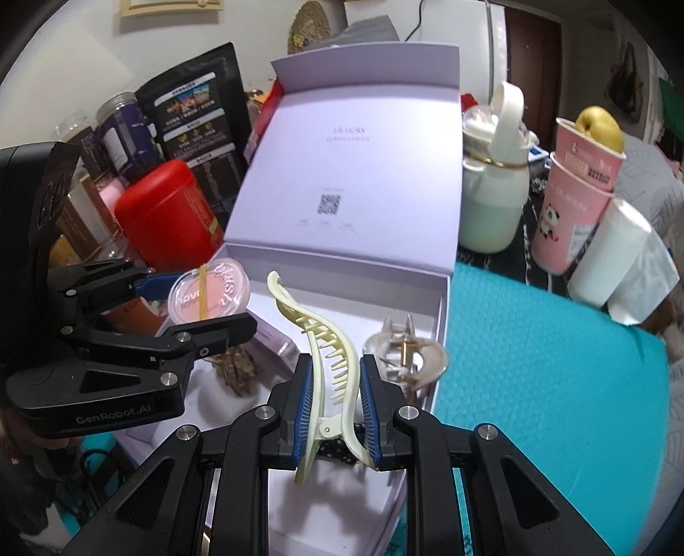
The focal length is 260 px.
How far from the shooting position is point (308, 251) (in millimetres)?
225

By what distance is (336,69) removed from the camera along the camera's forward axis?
230 mm

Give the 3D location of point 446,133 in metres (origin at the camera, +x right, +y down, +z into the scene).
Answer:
(0.103, -0.149, 0.199)

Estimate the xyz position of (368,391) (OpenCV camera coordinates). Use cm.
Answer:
(1.1, 3.5, 8.9)

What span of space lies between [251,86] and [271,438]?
0.69 m

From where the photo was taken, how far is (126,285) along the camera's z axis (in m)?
0.13

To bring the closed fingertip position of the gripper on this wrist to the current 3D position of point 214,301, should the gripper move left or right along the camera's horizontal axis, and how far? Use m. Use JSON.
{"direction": "left", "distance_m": 0.071}

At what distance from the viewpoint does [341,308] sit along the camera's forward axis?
249 mm

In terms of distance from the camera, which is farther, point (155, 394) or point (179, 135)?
point (179, 135)

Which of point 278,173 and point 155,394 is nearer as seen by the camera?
point 155,394

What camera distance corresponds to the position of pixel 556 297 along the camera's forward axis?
209 millimetres

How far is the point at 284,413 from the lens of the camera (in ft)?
0.25

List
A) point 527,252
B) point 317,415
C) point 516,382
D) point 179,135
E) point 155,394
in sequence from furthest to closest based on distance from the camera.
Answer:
1. point 527,252
2. point 179,135
3. point 516,382
4. point 317,415
5. point 155,394

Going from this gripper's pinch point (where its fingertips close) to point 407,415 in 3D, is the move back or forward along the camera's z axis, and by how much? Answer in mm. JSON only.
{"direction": "back", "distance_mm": 57}

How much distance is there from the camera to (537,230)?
245 mm

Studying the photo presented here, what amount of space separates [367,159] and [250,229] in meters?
0.13

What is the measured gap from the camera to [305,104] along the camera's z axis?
0.847 ft

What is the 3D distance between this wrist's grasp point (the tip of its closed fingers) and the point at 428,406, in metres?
0.06

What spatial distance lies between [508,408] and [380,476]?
0.11 metres

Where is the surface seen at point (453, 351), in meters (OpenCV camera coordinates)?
(0.099, 0.050, 0.204)

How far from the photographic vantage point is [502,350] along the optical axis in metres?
0.19

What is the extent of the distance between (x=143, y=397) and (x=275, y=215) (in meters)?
0.20

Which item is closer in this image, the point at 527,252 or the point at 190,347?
the point at 190,347

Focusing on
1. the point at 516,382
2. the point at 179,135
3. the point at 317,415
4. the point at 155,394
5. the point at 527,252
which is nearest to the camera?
the point at 155,394

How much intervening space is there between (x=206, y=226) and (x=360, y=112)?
0.21 metres

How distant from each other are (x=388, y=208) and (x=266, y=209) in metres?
0.12

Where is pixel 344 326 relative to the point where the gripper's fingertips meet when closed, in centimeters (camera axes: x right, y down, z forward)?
(0.6, -0.5, 10.7)
